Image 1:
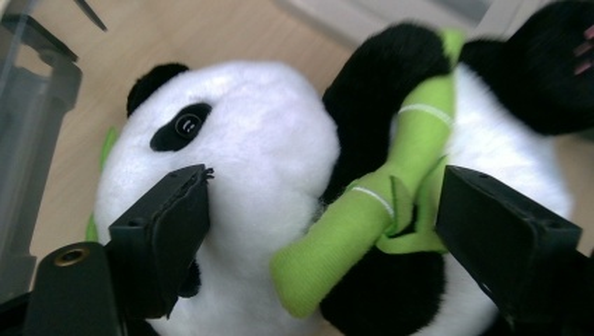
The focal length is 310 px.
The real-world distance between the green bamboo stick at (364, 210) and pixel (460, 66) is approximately 7.7 centimeters.
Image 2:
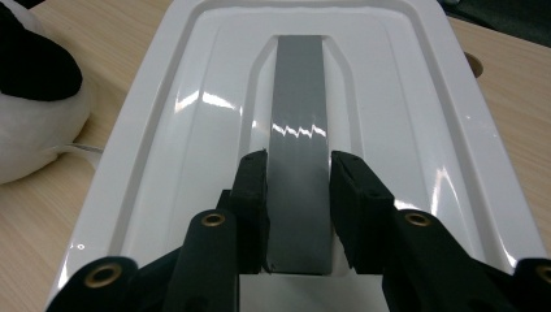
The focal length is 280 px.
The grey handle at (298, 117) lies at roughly 14.9 centimeters from the camera.
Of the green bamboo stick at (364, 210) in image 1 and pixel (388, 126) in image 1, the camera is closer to the green bamboo stick at (364, 210) in image 1.
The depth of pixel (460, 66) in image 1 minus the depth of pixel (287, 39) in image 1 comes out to -13.8 centimeters.
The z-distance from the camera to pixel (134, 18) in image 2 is 38.8 centimeters.
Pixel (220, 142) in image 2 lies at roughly 17.4 centimeters from the camera.
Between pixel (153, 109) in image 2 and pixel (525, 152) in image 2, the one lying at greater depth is pixel (525, 152) in image 2.
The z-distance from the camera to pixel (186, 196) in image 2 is 15.8 centimeters.
